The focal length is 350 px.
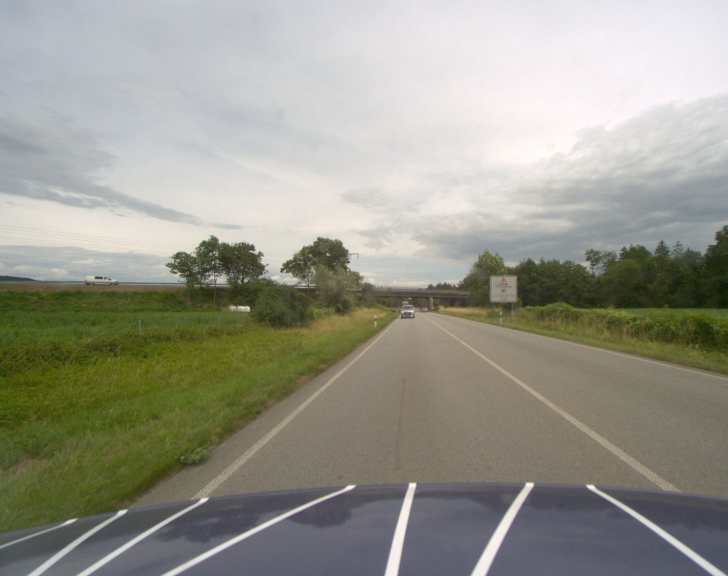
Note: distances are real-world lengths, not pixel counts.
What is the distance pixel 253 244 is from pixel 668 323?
249ft

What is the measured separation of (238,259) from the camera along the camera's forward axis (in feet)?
252

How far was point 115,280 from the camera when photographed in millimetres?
76030

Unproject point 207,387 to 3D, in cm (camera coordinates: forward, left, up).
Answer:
(910, 376, -248)

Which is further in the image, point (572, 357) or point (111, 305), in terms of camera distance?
point (111, 305)

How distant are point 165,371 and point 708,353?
59.2 ft

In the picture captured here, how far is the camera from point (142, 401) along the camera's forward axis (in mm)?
8328

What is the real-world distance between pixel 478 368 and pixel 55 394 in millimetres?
9319

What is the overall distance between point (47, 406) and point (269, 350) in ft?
23.7

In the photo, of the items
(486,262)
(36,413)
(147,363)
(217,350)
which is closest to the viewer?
(36,413)

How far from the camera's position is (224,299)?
7781 centimetres

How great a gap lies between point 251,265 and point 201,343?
6295cm

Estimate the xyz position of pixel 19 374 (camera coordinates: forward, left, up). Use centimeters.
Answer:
(980, 835, -218)

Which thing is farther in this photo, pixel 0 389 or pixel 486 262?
pixel 486 262

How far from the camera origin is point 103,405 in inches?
304

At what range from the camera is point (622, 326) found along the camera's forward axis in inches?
646

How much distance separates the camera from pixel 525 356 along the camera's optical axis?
32.7 feet

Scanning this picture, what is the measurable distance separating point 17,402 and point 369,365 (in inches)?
286

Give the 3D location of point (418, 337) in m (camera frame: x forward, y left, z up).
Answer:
(18.07, -3.04, -2.63)

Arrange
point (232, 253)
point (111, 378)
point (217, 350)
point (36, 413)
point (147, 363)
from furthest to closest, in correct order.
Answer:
point (232, 253), point (217, 350), point (147, 363), point (111, 378), point (36, 413)

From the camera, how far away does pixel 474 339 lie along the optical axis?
52.7 ft

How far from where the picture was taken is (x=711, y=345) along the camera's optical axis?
35.1 feet

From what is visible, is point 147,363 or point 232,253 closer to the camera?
point 147,363
